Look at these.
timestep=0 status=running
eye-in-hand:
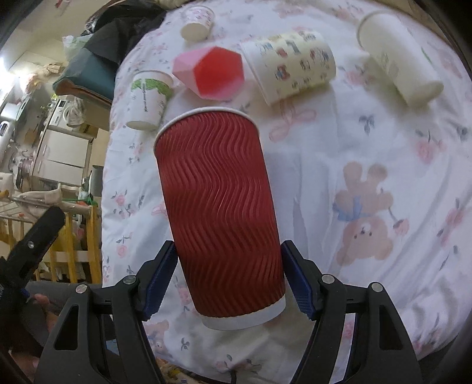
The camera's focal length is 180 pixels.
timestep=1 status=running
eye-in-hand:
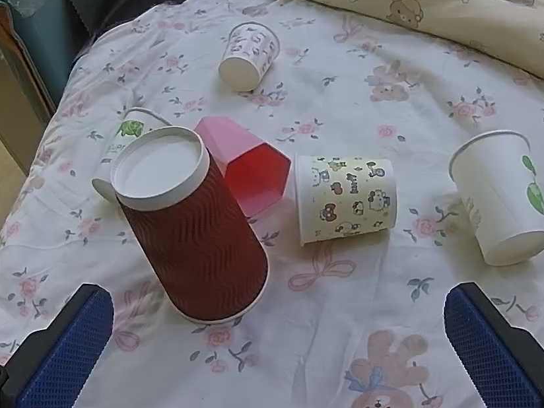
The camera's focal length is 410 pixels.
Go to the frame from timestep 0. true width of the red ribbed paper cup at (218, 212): 6 cm
